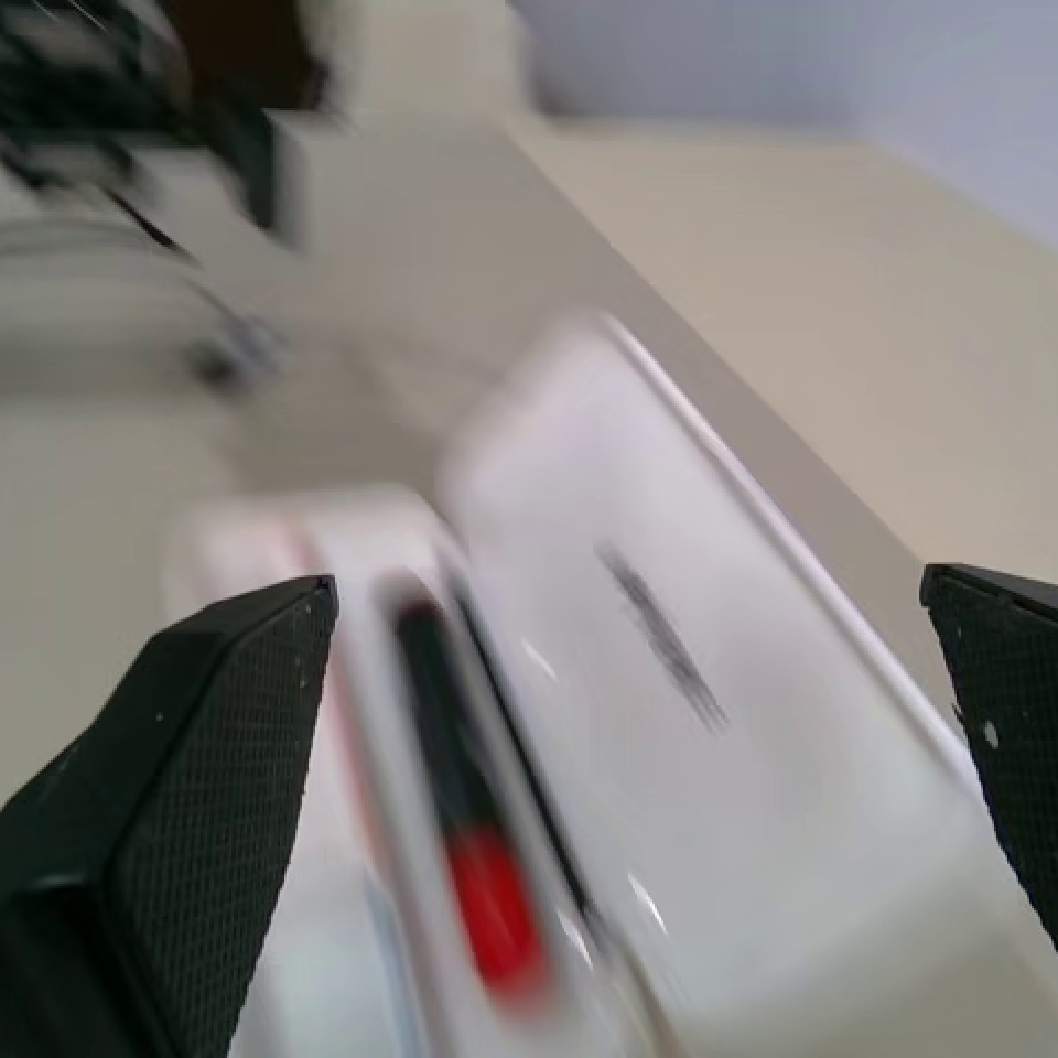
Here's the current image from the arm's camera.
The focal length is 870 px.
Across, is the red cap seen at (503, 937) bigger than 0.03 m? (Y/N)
N
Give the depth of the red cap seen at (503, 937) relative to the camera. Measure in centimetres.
21.4
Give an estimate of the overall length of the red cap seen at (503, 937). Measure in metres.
0.039
